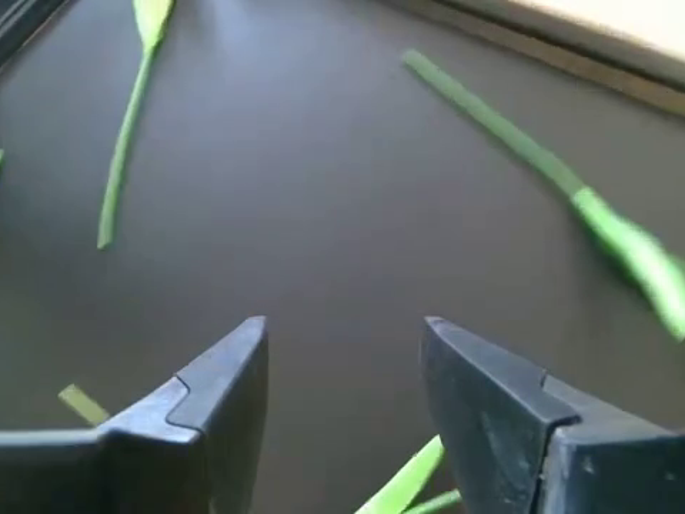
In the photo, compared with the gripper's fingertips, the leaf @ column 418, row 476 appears lower.
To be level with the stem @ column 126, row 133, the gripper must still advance 31.8 centimeters.
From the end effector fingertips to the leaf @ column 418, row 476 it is 19.9 centimeters.
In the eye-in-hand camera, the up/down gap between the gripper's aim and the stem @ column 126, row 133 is 1.6 centimeters up.
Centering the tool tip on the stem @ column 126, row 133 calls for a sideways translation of 17.2 centimeters left.
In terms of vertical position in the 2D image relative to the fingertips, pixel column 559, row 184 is further up.
